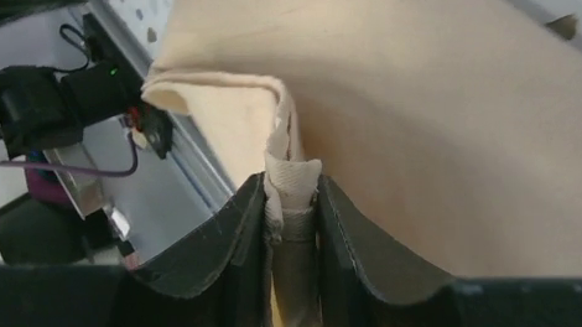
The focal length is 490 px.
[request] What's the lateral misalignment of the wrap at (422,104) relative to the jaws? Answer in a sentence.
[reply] The lateral shift required before the jaws line up with the wrap at (422,104) is 47mm to the right.
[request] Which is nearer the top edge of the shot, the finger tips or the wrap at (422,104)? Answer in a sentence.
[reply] The wrap at (422,104) is nearer the top of the shot than the finger tips.
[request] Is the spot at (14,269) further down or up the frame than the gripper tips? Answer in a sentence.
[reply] In the frame, the spot at (14,269) appears further down.
